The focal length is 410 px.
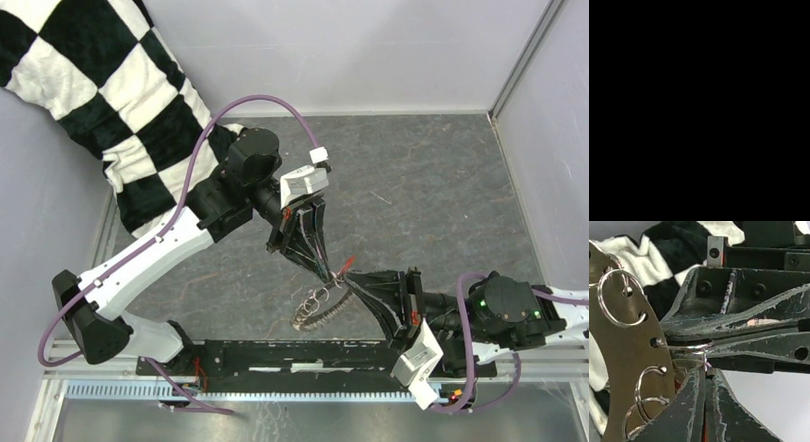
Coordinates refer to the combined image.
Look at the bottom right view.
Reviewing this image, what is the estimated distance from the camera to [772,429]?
0.890 m

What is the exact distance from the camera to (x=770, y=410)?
0.911 m

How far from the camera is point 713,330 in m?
0.169

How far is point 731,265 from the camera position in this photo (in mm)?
241

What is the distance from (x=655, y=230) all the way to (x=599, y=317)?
0.680 meters

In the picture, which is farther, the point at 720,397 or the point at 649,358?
the point at 649,358

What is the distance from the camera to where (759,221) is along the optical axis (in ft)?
0.940

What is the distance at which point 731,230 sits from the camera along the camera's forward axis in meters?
0.812

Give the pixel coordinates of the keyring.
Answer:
(694,347)

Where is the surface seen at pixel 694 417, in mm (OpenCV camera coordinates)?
(-1, 20, 98)

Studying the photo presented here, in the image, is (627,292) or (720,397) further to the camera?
(627,292)

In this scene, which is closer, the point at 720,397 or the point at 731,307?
the point at 720,397

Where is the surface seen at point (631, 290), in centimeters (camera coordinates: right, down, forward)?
(-2.5, -1.6, 15.6)

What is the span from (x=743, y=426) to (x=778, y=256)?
6.31 inches

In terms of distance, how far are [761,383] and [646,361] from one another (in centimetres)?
81.5

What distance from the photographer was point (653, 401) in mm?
156

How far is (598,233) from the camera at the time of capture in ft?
3.010

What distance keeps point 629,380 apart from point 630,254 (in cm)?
66.3
